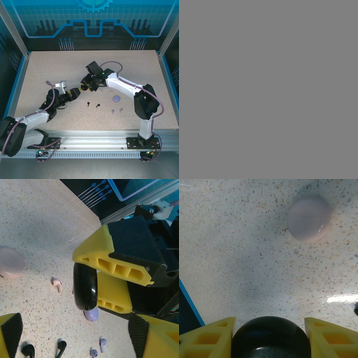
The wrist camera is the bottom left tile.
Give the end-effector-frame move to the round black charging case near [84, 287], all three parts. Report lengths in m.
I'd say 0.01m right, 0.01m up and 0.03m forward.
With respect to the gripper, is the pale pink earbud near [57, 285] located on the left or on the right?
Left!
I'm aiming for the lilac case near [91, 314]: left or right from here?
Right!
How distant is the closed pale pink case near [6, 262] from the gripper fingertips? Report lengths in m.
Something like 0.15m.
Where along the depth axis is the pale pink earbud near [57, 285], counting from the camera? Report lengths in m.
About 0.30m from the camera.
